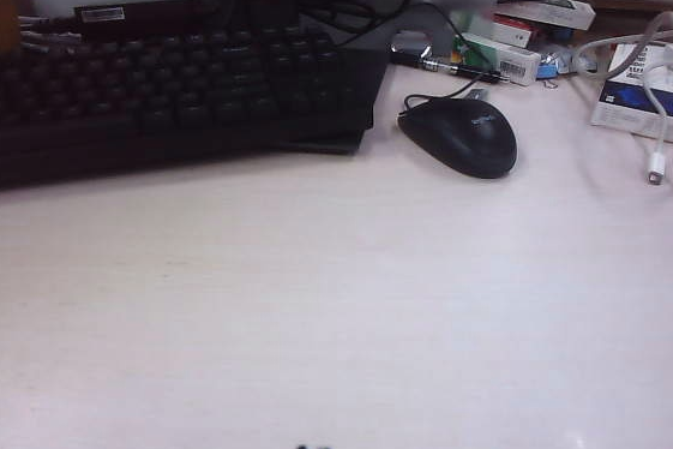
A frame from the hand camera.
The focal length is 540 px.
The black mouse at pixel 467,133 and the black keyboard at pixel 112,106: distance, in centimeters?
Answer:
25.3
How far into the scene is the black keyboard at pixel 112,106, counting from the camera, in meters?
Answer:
0.384
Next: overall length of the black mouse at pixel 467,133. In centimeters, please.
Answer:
8.8
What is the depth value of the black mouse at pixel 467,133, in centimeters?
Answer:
39.9
